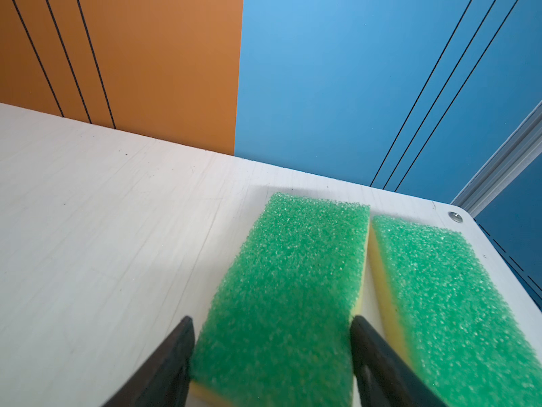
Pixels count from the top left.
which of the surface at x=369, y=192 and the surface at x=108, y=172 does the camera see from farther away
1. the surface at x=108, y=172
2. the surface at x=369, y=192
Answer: 2. the surface at x=369, y=192
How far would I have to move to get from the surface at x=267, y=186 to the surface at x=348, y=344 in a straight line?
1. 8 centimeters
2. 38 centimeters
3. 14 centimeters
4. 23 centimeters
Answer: 3. 14 centimeters
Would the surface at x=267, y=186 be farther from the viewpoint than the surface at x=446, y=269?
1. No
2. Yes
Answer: 2. Yes
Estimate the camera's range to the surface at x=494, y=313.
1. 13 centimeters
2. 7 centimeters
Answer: 1. 13 centimeters
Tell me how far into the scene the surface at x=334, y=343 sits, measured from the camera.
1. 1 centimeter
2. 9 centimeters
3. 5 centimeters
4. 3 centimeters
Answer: 2. 9 centimeters
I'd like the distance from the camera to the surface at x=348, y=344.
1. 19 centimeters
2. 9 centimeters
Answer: 2. 9 centimeters
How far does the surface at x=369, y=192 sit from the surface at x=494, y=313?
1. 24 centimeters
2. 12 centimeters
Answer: 2. 12 centimeters
